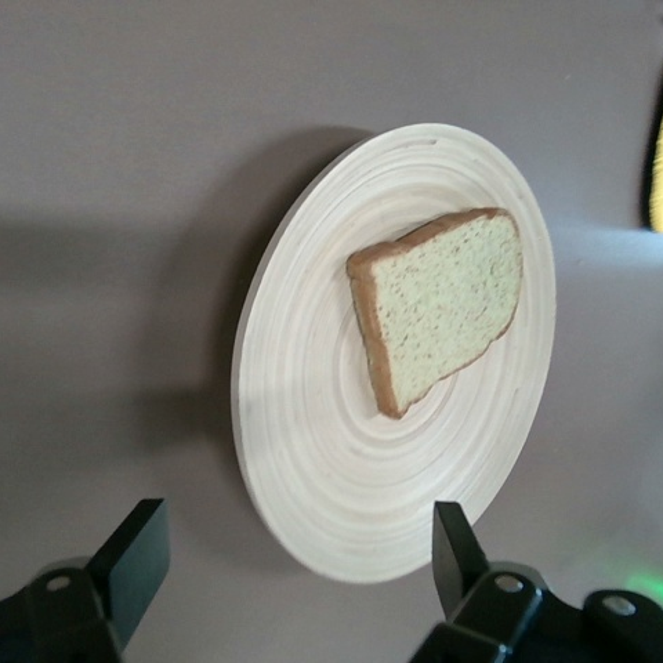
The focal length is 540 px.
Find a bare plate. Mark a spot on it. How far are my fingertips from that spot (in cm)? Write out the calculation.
Where the fingertips would meet: pixel (299, 539), depth ~ 16.4 cm
Bare plate: pixel (346, 479), depth ~ 35.6 cm
Ahead = object depth - fingertip depth = 35.6 - 16.4 = 19.2 cm
Right of the fingertips ~ 1.9 cm
Down from the fingertips ~ 3.3 cm
Distance = sqrt(ahead**2 + right**2 + down**2) = sqrt(19.2**2 + 1.9**2 + 3.3**2) = 19.6 cm
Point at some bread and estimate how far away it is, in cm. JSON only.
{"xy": [434, 290], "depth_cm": 35.6}
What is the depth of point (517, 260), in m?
0.399
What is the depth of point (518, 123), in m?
0.447
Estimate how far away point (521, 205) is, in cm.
39.7
